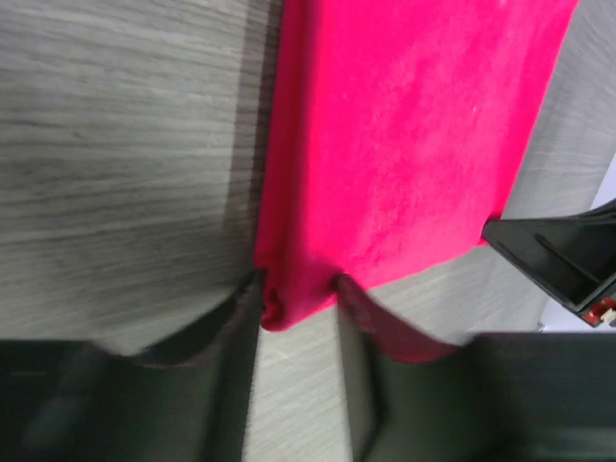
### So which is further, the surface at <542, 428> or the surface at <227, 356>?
surface at <227, 356>

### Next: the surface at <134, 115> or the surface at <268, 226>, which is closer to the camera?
surface at <134, 115>

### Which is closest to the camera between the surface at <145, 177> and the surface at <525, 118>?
surface at <145, 177>

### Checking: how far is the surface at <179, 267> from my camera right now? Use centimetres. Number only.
12.5

